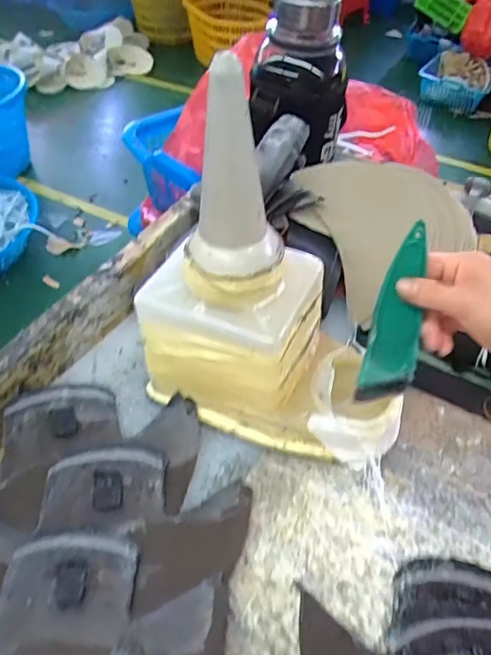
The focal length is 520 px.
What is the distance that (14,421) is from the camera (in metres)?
0.43

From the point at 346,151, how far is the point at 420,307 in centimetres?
68.9

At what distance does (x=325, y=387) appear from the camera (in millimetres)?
392

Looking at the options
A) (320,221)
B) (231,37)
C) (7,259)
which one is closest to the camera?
(320,221)

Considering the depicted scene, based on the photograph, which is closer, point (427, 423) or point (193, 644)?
point (193, 644)

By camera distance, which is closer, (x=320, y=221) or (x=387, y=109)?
(x=320, y=221)

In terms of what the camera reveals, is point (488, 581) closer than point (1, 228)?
Yes

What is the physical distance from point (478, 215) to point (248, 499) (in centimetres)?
44.8

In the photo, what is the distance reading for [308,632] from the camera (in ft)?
1.06

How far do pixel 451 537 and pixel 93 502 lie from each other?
266 millimetres

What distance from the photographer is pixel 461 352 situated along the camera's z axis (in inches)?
21.07

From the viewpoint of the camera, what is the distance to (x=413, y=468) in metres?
0.42

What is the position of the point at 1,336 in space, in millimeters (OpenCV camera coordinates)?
(-754, 28, 1617)

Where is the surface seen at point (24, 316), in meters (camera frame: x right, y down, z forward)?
(-0.707, -0.035, 1.676)

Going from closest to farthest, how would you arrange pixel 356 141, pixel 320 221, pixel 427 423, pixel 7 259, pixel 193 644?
pixel 193 644, pixel 427 423, pixel 320 221, pixel 356 141, pixel 7 259

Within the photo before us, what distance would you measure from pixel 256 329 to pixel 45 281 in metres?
1.55

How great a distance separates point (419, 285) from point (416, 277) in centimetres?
1.1

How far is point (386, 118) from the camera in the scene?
1.01 m

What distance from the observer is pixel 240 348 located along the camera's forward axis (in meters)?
0.36

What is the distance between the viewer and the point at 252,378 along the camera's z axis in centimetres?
37.0

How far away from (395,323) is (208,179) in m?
0.18

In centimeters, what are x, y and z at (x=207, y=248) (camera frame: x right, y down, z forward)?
(-2.5, -5.2, 34.8)

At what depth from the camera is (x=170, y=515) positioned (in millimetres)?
387
